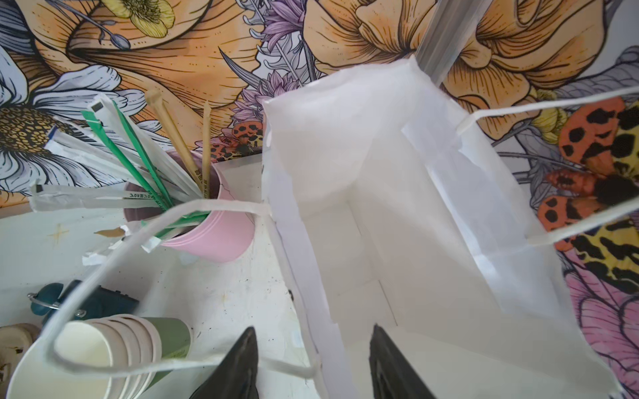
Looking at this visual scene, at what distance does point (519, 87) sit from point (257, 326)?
1.420ft

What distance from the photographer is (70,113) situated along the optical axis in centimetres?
28.9

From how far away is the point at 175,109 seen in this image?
322mm

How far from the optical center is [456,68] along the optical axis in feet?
1.019

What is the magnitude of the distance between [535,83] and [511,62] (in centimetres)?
3.7

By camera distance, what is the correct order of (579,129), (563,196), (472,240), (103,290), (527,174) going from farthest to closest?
(103,290), (527,174), (563,196), (579,129), (472,240)

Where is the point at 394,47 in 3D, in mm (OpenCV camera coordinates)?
(116, -218, 318)

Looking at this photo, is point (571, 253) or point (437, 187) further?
point (571, 253)

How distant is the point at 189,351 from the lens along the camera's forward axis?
12.76 inches

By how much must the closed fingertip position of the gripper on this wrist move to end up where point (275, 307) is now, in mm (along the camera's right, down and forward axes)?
(-58, 92, 258)

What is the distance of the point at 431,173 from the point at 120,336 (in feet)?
1.018

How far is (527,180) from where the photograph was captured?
9.81 inches

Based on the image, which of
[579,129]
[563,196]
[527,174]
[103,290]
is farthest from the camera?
[103,290]

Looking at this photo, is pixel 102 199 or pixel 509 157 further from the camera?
pixel 509 157

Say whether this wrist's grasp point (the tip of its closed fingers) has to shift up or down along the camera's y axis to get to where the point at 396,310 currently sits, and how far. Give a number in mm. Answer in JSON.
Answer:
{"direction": "down", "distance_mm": 90}

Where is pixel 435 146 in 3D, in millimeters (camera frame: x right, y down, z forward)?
(92, -46, 168)

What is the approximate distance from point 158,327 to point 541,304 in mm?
348

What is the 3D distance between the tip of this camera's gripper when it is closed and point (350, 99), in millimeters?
156

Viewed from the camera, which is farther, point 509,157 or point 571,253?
point 509,157

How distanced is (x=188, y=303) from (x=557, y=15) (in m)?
0.528

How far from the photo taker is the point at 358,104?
18.1 cm

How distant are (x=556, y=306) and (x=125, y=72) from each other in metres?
0.429

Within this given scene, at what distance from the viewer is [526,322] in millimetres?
139

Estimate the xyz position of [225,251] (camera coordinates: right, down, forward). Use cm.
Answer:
(-12.7, 5.4, 32.3)

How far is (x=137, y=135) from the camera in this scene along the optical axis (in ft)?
0.735

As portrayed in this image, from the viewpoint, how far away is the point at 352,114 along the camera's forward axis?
0.189 m

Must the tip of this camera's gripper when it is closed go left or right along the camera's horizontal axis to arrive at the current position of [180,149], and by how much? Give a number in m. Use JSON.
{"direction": "left", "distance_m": 0.144}
